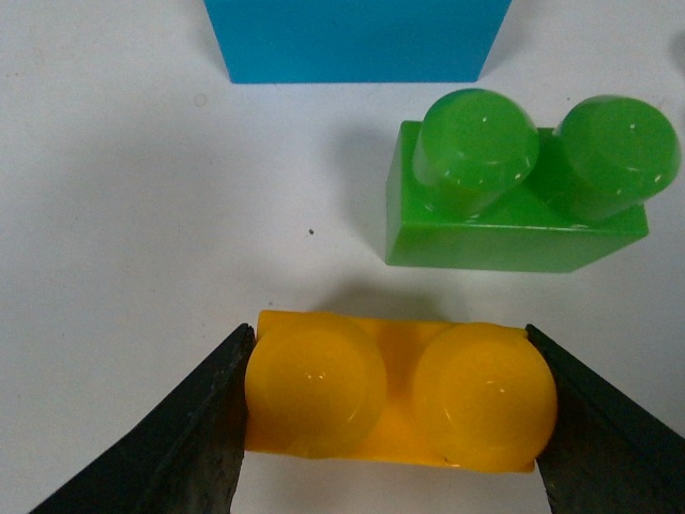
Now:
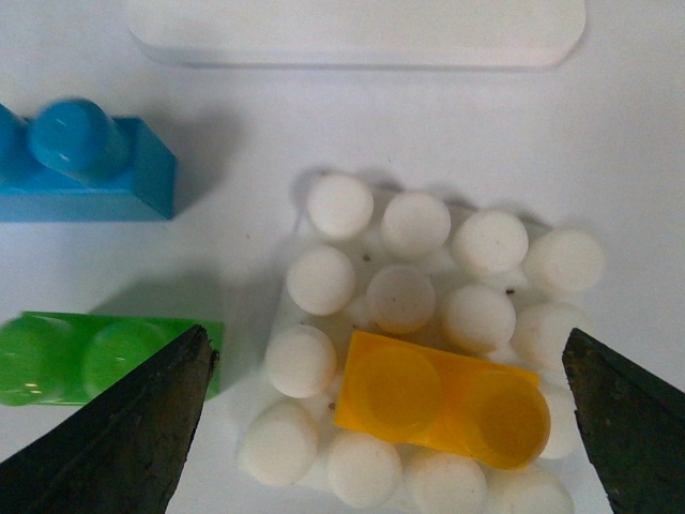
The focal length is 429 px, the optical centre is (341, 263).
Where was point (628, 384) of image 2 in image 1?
on the gripper
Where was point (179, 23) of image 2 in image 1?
out of view
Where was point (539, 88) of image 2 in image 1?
out of view
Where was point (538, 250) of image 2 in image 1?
out of view
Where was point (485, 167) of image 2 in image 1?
out of view
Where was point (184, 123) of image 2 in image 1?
out of view
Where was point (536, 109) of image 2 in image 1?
out of view
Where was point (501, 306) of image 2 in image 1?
out of view
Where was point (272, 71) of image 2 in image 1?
out of view
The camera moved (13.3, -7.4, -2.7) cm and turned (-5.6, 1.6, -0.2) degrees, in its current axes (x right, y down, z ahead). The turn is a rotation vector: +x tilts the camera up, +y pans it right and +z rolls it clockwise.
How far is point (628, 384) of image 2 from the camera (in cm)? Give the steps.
Match in image 1: it moves with the camera, so can't triangulate
Estimated depth ≈ 8.0 cm
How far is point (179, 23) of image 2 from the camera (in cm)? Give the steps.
Match in image 1: out of view, so can't triangulate
Estimated depth ≈ 19.8 cm
